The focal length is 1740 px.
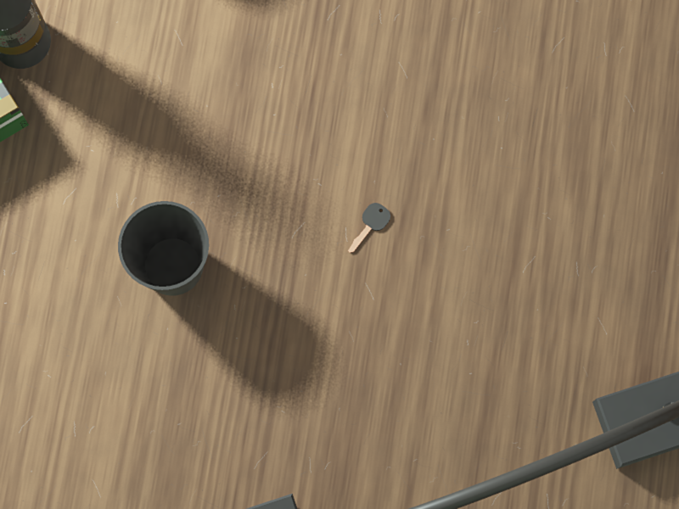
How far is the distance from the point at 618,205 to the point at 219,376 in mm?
433

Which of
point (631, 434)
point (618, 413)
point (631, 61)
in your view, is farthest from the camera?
point (631, 61)

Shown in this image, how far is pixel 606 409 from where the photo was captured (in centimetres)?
166.5

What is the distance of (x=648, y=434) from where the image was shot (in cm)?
166.0

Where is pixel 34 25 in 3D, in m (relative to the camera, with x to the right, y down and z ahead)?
(-0.298, -0.224, 1.695)

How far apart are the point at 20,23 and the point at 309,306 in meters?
0.392

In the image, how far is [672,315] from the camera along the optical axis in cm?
171.6

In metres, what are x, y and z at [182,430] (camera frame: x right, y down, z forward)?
(-0.153, 0.172, 1.691)

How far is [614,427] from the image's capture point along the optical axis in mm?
1661

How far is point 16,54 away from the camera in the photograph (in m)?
1.728

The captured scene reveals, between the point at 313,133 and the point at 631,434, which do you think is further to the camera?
the point at 313,133

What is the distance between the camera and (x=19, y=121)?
1.733 m

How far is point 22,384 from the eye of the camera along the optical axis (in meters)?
1.701

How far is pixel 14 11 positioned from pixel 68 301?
291 mm

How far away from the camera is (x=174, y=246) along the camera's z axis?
1727mm

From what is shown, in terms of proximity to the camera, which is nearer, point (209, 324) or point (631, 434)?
point (631, 434)

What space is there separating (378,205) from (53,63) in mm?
363
